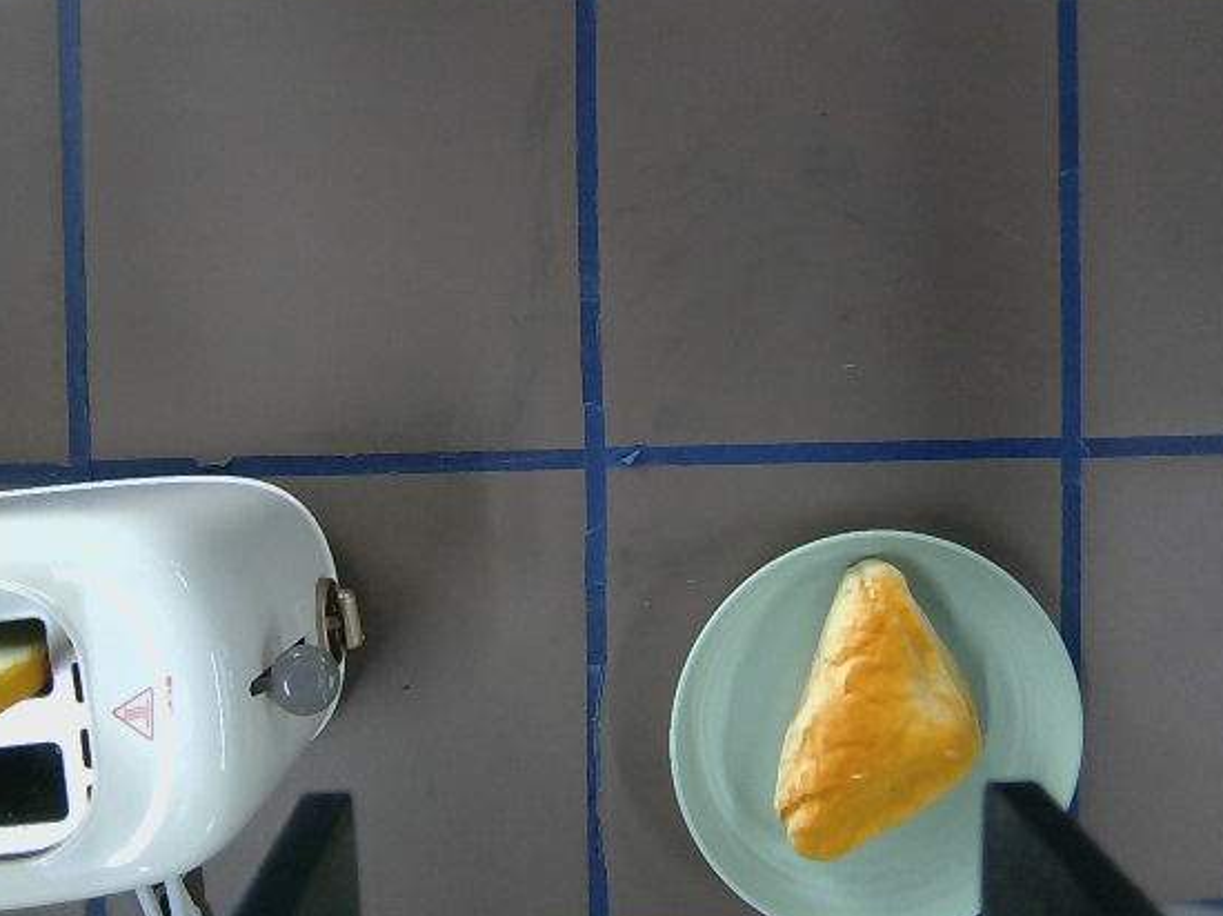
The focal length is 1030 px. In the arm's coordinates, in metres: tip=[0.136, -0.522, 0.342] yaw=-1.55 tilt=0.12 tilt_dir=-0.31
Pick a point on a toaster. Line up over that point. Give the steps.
Toaster: pixel (167, 590)
Where the gripper would land: (586, 570)
Gap right in the image ≈ -0.143 m
Gap up in the image ≈ 0.014 m
Image right, in the arm's axes = (cos(yaw), sin(yaw)) = (cos(-1.55), sin(-1.55)) = (0.021, -1.000)
Image up, in the arm's axes = (-sin(yaw), cos(yaw)) = (1.000, 0.021)
Move = gap right × image right + gap up × image up = -0.143 × (0.021, -1.000) + 0.014 × (1.000, 0.021) = (0.011, 0.143) m
New position = tip + move = (0.136, -0.522) + (0.011, 0.143) = (0.147, -0.379) m
Distance to move = √(0.011² + 0.143²) = 0.143 m
Lined up to begin with (within 0.02 m)? 0.143 ≥ 0.02, so no
